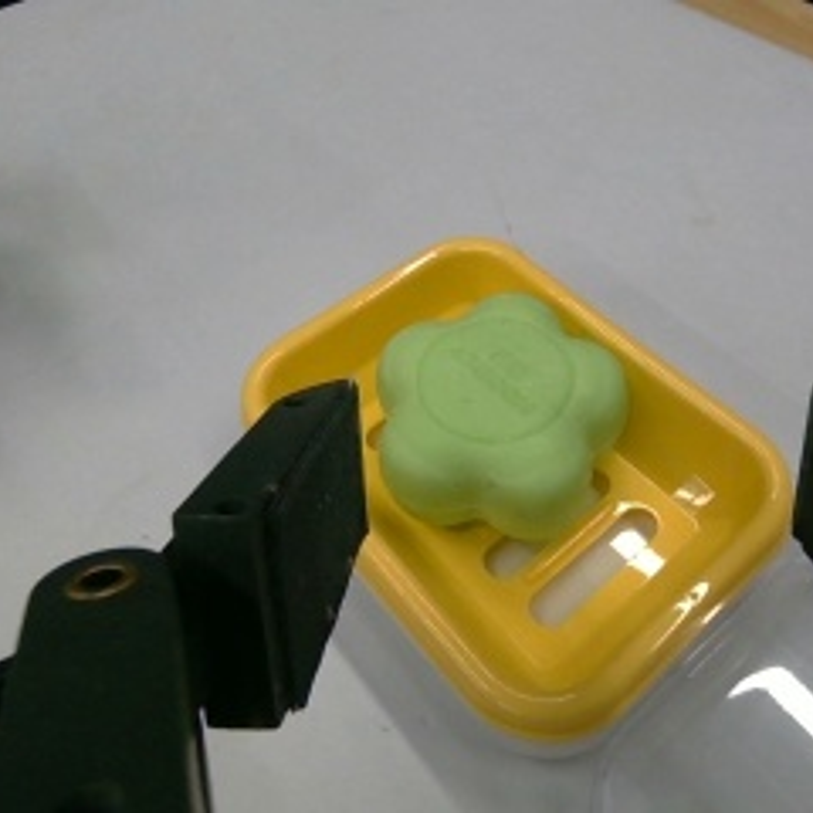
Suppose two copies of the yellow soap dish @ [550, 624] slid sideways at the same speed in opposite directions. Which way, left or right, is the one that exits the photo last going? left
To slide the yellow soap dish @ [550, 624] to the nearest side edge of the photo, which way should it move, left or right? right
